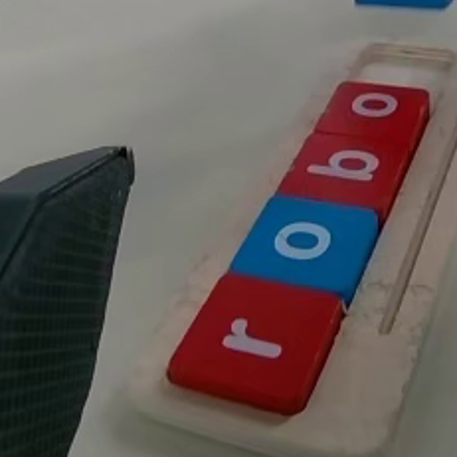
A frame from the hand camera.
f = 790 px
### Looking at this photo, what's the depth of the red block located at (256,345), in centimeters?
17.3 centimeters.

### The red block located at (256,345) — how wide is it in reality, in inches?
Around 1.3 inches, I'd say.

